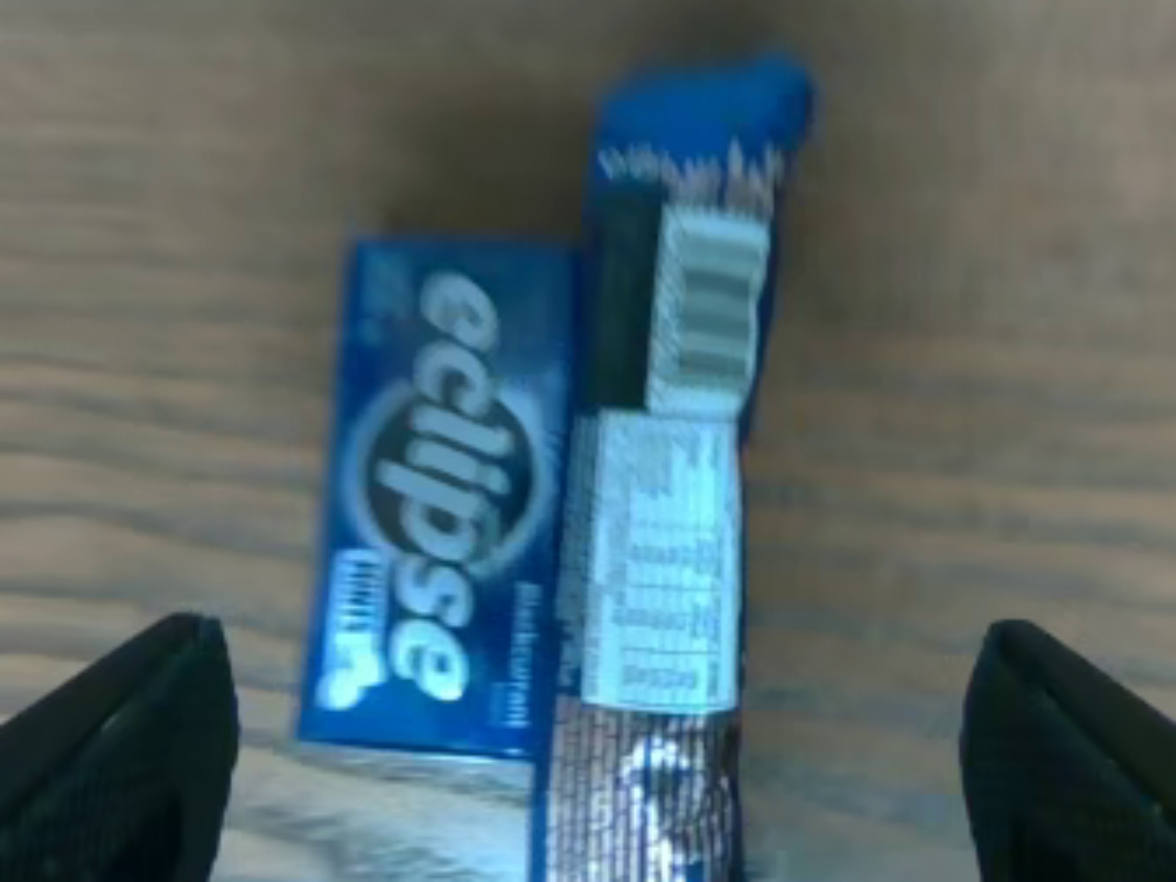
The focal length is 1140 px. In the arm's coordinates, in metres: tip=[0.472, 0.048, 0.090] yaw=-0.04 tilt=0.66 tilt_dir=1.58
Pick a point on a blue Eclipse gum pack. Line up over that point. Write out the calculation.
Blue Eclipse gum pack: pixel (428, 680)
Spot straight below the gripper: (599, 614)
Offset right in the picture ≈ -0.025 m
Offset up in the picture ≈ -0.010 m
Picture right, in the arm's axes = (cos(yaw), sin(yaw)) = (cos(-0.04), sin(-0.04)) = (0.999, -0.040)
Picture up, in the arm's axes = (-sin(yaw), cos(yaw)) = (0.040, 0.999)
Move = offset right × picture right + offset up × picture up = -0.025 × (0.999, -0.040) + (-0.010) × (0.040, 0.999) = (-0.025, -0.009) m
Goal = tip + move = (0.472, 0.048) + (-0.025, -0.009) = (0.447, 0.039) m
Distance to move = √((-0.025)² + (-0.009)²) = 0.027 m
Lined up already (within 0.02 m)? 0.027 ≥ 0.02, so no
